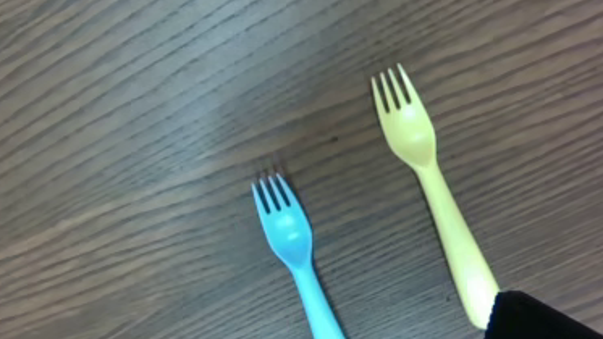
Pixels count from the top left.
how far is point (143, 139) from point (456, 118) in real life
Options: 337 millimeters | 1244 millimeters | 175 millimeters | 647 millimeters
175 millimeters
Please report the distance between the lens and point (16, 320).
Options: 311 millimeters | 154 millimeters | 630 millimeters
311 millimeters
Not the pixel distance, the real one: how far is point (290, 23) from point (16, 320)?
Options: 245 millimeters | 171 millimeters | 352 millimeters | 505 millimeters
245 millimeters
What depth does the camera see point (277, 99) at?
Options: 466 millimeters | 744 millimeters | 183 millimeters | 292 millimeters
292 millimeters
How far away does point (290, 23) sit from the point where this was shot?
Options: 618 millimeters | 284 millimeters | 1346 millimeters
284 millimeters
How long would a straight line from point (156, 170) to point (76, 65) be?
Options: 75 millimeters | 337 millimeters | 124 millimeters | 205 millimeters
75 millimeters
